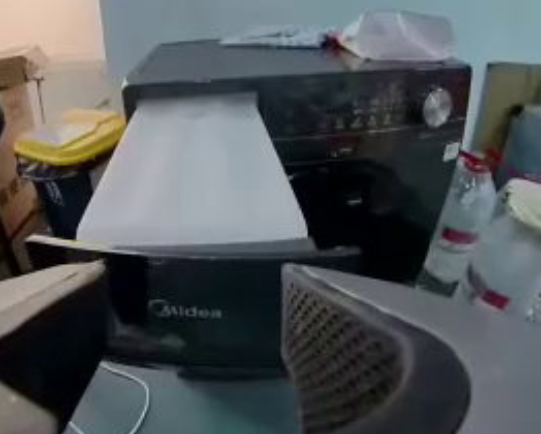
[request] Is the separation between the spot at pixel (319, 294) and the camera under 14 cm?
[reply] yes
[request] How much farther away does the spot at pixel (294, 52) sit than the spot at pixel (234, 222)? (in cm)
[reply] 33.3 cm
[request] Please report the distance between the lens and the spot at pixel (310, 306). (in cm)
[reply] 9.6 cm
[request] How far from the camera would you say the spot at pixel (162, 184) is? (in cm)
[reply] 27.5 cm
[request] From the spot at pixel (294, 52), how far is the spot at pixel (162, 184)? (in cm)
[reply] 45.2 cm
